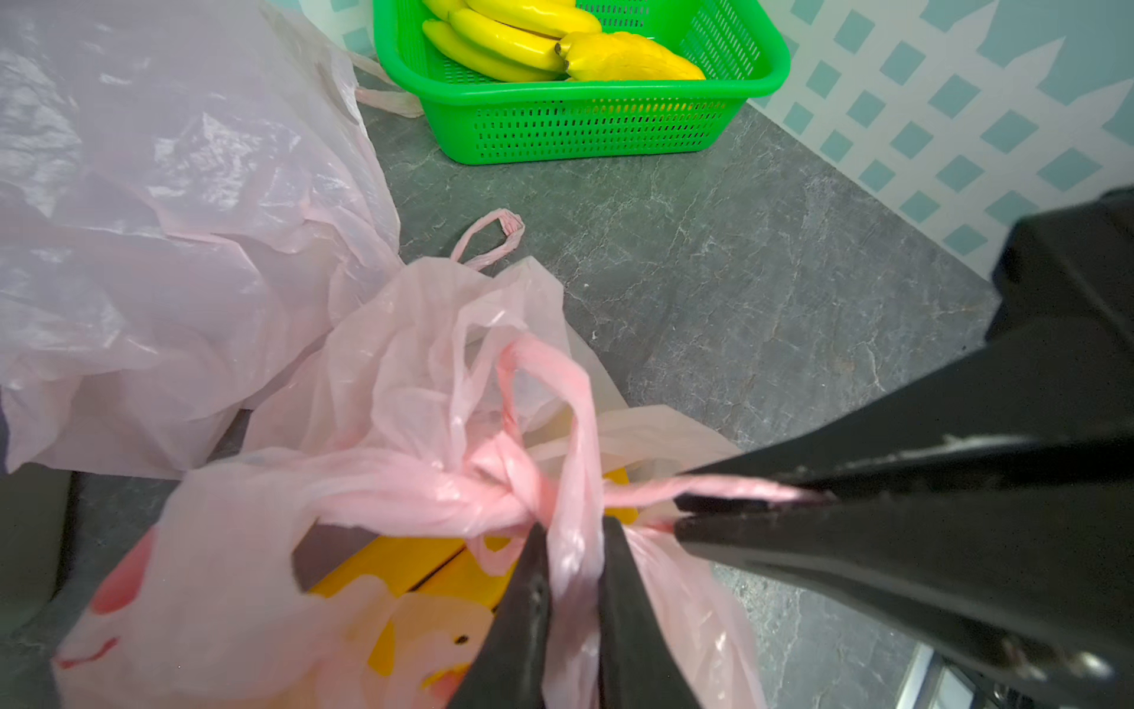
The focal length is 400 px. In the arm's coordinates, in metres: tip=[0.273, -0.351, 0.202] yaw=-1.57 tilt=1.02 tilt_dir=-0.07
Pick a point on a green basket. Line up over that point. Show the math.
Green basket: at (494, 122)
Spot straight below the gripper: (573, 567)
Offset right in the image ≈ -0.058 m
Offset up in the image ≈ 0.328 m
Image right, in the arm's axes = (cos(yaw), sin(yaw)) = (cos(-1.57), sin(-1.57)) = (0.001, -1.000)
Image up, in the arm's axes = (-sin(yaw), cos(yaw)) = (1.000, 0.001)
Move = offset right × image right + offset up × image up = -0.058 × (0.001, -1.000) + 0.328 × (1.000, 0.001) = (0.328, 0.058) m
New position = tip + move = (0.273, -0.351) + (0.328, 0.058) = (0.601, -0.293) m
Length of the move = √(0.328² + 0.058²) = 0.333 m
Lined up before the move (within 0.02 m)? 0.333 ≥ 0.02, so no
